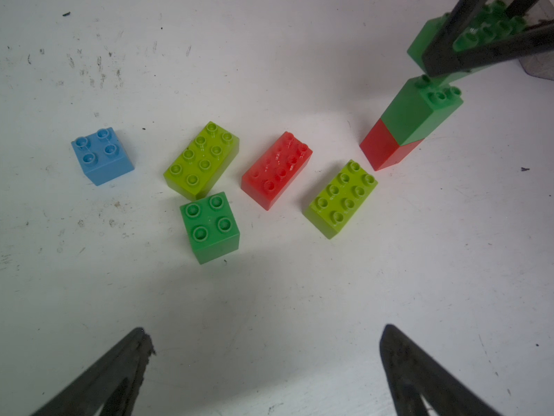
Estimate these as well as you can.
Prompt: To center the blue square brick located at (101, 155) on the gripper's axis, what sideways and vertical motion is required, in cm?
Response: Left: 12.8 cm, up: 3.8 cm

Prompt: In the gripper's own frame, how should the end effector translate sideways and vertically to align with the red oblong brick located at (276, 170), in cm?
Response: Right: 0.9 cm, up: 2.4 cm

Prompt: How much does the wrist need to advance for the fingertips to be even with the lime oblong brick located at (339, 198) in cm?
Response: About 11.5 cm

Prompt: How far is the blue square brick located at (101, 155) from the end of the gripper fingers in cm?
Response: About 17.8 cm

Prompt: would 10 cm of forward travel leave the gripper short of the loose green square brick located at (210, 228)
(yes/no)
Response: No

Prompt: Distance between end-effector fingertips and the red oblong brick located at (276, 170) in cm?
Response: About 12.8 cm

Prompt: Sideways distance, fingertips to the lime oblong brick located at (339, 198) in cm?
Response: Right: 6.2 cm

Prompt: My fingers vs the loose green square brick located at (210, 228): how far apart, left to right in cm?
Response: Left: 3.6 cm

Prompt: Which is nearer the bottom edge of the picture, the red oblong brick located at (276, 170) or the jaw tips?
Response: The jaw tips

